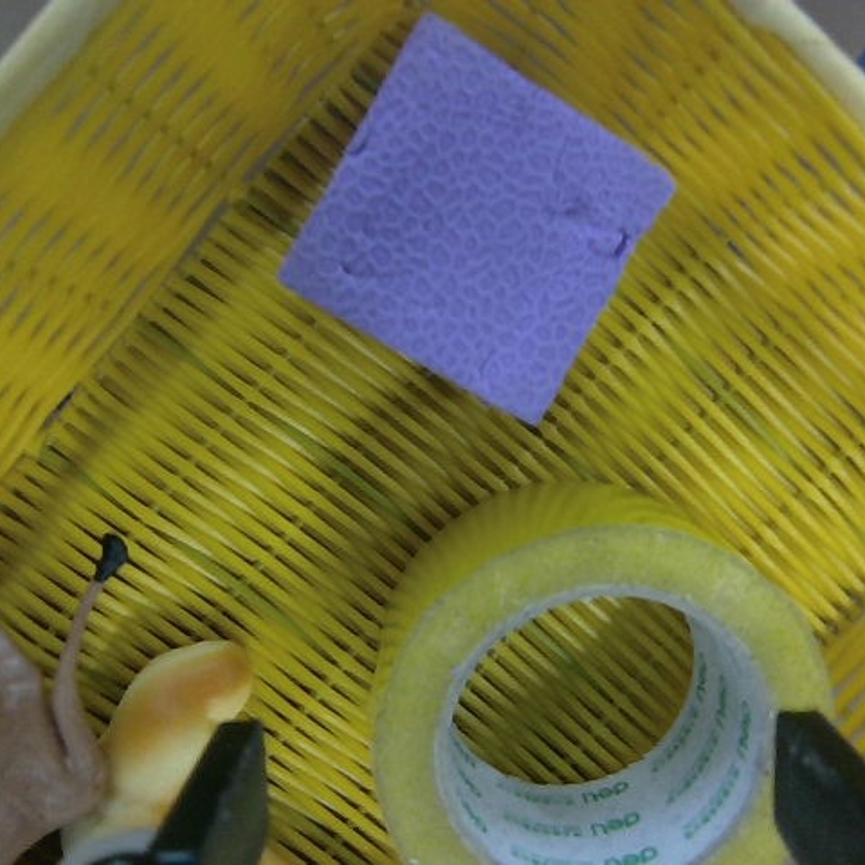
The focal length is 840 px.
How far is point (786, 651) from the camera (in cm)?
20.2
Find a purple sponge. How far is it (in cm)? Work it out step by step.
Position in the image: (482, 215)
Edge pixels: (350, 145), (610, 295)
Span in pixels = √((610 - 350)² + (295 - 145)²) = 300 px
Actual span ≈ 6.0 cm
Depth = focal length · actual span / span in pixels = 840 · 6.0 / 300 = 16.8 cm
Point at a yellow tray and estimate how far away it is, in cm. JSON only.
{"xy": [799, 370], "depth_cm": 24.7}
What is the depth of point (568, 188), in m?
0.168
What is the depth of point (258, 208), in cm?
22.3
